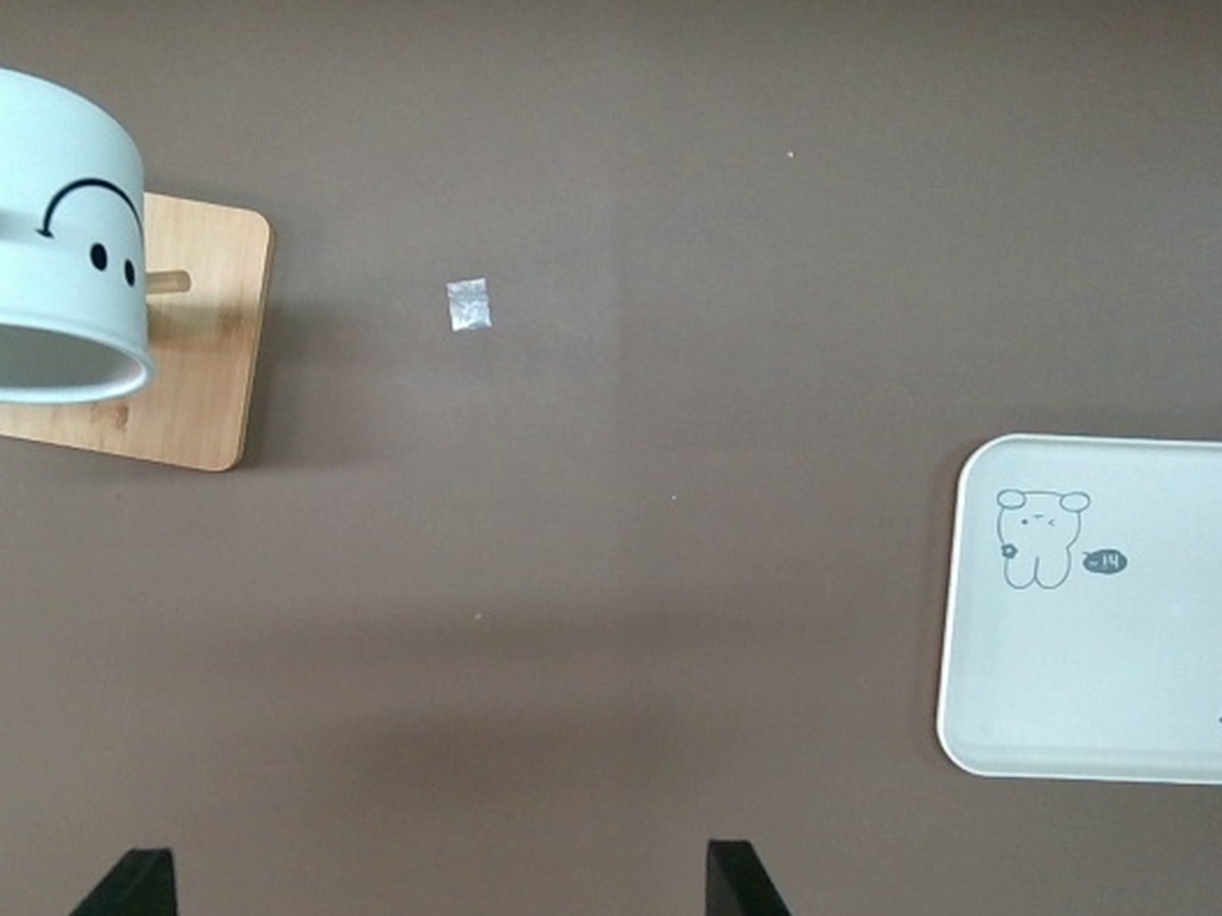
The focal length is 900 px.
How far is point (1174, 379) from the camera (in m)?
0.560
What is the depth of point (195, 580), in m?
0.573
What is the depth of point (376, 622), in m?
0.575
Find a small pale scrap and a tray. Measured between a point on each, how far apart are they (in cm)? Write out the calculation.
Small pale scrap: at (467, 295), depth: about 55.7 cm
Tray: at (1090, 620), depth: about 57.1 cm
Offset in the image plane: about 44.8 cm
Depth offset = 57.1 - 55.7 = 1.4 cm
Distance = sqrt(offset in the image plane^2 + depth offset^2) = sqrt(44.8^2 + 1.4^2) = 44.8 cm
